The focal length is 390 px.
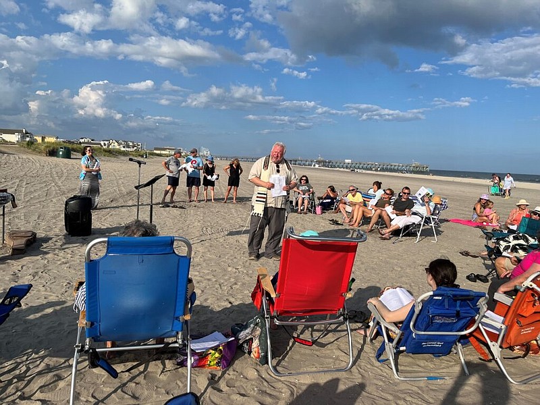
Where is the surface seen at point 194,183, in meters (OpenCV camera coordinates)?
(-2.31, -0.58, 11.73)

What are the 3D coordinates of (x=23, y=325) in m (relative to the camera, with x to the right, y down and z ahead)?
(-2.32, 1.16, 3.64)

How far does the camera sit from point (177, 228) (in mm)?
8289

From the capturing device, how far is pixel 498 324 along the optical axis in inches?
131

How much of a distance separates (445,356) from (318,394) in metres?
1.43

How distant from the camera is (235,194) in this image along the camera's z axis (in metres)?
12.9

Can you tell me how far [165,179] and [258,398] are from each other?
1742 cm

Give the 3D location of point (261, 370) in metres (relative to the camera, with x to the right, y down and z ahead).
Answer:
(-0.07, 1.38, 3.18)

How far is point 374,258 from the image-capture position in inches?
272

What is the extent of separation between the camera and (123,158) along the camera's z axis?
3975 cm

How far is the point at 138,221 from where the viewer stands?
319 cm

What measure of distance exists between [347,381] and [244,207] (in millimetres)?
9001

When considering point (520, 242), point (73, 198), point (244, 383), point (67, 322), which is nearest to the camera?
point (244, 383)

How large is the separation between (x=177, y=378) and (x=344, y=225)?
758cm

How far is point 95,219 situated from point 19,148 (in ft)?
99.1

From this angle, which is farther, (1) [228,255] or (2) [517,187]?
(2) [517,187]

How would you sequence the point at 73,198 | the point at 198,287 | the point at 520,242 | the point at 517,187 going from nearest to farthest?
the point at 198,287
the point at 520,242
the point at 73,198
the point at 517,187

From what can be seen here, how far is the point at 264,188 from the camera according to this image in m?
6.02

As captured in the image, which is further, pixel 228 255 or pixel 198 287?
pixel 228 255

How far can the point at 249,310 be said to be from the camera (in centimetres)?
434

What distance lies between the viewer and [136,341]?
11.7 ft

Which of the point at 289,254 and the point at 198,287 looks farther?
the point at 198,287

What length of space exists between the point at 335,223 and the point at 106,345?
760cm
